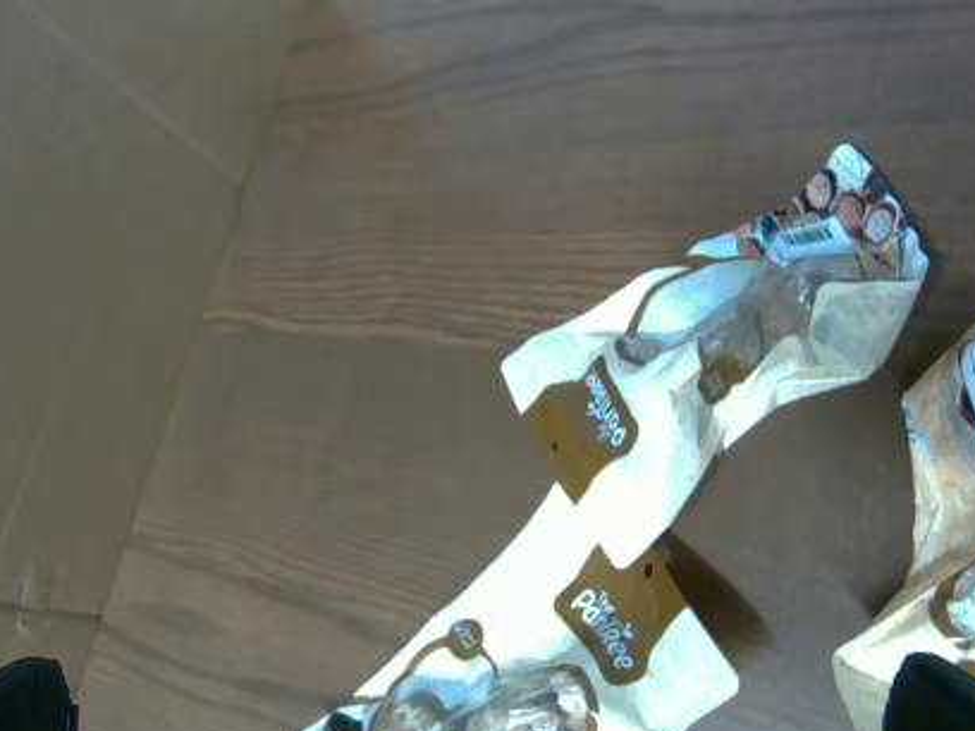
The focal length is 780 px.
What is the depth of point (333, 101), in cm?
66.0
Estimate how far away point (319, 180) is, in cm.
63.7
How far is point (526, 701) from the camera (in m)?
0.389
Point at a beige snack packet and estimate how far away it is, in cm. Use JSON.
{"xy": [744, 330], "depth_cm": 38.8}
